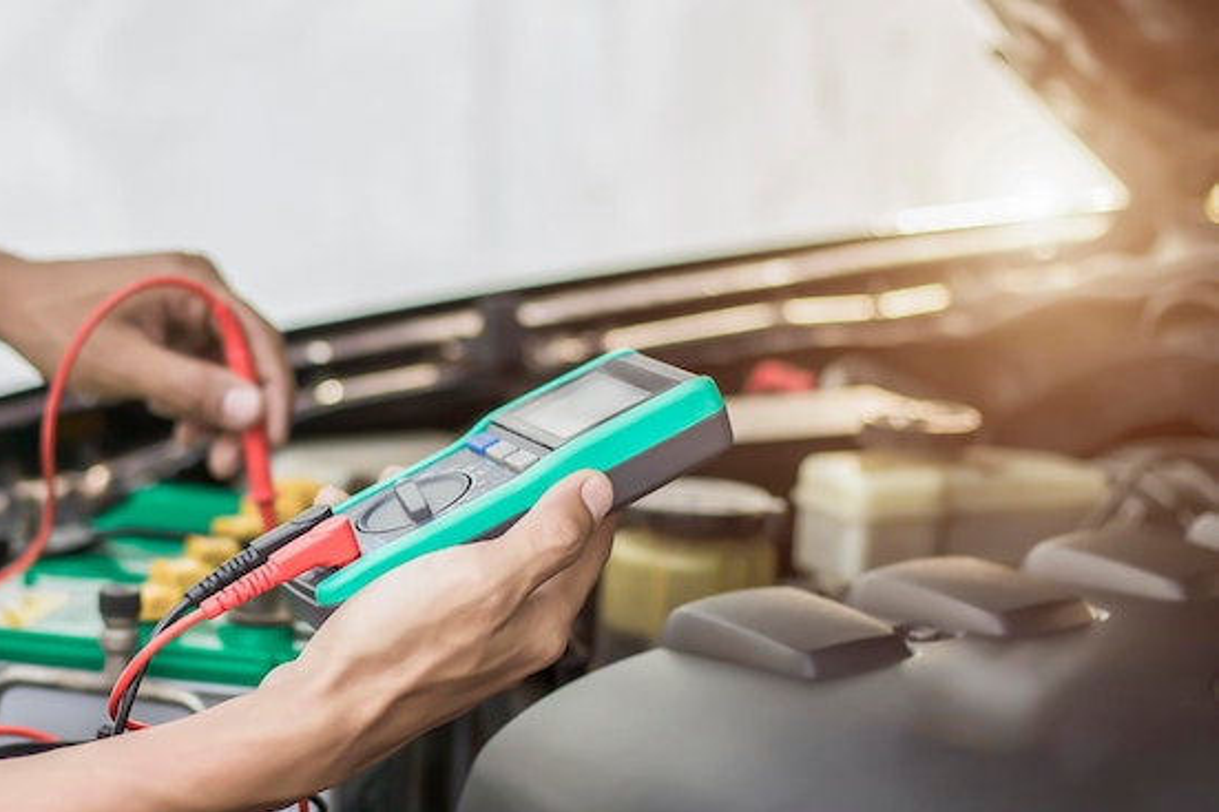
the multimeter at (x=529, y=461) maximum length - 6.9 inches
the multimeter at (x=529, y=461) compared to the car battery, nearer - the multimeter
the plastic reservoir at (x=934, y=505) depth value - 49.3 inches
